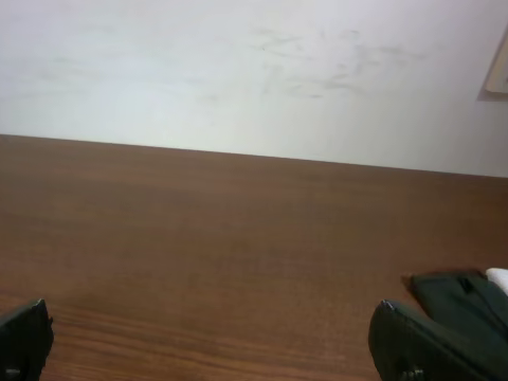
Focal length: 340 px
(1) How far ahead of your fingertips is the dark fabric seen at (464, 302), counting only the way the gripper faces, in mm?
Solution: Something like 168 mm.
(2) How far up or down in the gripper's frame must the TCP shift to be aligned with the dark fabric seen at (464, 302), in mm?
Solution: Go 150 mm down.
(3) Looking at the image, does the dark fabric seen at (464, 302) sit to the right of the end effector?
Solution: yes
